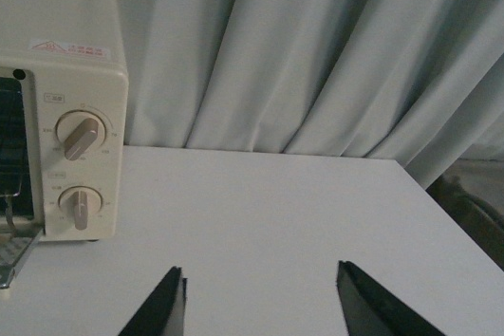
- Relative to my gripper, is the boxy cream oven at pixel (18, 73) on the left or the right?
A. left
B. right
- A.
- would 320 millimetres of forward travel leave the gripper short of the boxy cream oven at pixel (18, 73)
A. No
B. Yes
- A.
